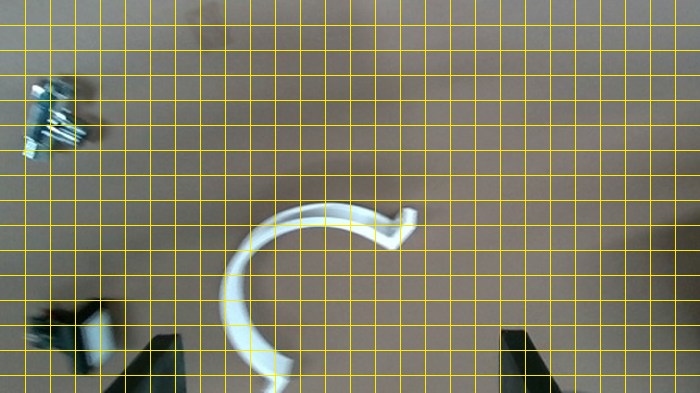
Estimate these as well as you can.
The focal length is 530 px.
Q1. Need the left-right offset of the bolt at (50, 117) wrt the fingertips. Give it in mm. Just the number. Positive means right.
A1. -216

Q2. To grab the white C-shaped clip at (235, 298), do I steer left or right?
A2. left

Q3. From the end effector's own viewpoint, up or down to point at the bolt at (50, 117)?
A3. up

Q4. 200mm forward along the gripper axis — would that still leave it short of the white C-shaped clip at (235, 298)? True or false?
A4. true

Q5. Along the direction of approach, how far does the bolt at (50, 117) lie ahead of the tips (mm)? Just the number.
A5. 206

